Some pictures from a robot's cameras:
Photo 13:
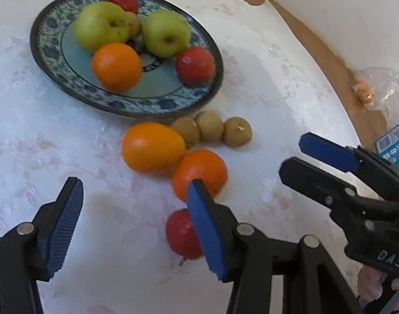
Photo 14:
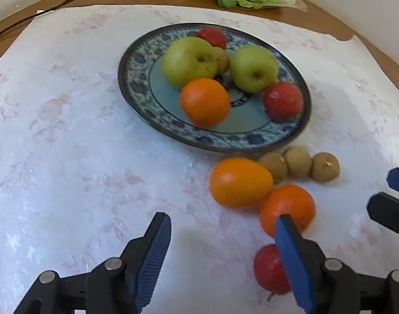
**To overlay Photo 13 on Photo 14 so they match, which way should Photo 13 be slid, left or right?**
Right

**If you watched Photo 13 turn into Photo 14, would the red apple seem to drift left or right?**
Right

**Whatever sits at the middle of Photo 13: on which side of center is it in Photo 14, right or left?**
Right

